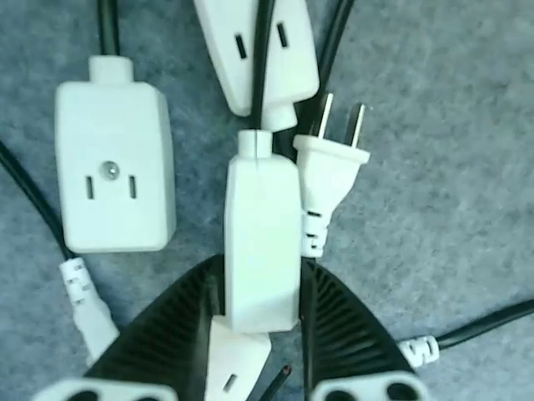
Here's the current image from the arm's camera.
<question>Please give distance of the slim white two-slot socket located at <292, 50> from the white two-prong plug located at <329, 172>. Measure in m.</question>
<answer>0.039 meters or so.</answer>
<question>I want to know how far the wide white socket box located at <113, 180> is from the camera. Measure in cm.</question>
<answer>Close to 11.5 centimeters.</answer>
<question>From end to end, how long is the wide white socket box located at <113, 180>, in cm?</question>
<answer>It comes to about 5.9 centimeters.</answer>
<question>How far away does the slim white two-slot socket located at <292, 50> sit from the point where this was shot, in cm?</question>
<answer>Roughly 11.3 centimeters.</answer>
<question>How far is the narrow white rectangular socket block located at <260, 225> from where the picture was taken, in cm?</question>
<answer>The depth is 11.5 centimeters.</answer>
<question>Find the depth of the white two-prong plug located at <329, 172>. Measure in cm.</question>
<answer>Roughly 12.3 centimeters.</answer>
